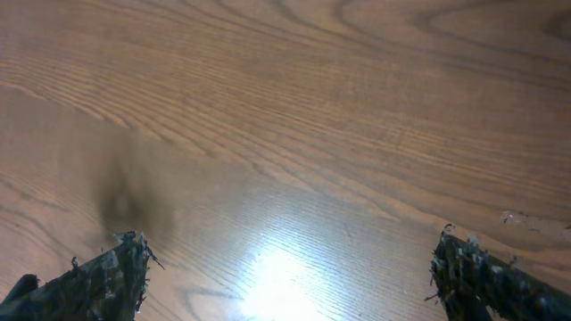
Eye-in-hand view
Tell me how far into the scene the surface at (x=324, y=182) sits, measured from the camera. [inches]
Approximately 15.2 inches.
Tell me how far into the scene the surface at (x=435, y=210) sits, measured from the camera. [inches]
Approximately 13.5 inches.
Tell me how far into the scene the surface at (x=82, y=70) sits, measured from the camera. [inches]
Approximately 21.1 inches.
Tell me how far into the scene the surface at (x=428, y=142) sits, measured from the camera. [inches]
Approximately 13.7 inches.
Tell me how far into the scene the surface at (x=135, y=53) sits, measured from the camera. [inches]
Approximately 19.6 inches.
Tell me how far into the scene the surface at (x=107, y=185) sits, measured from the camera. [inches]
Approximately 20.0 inches.
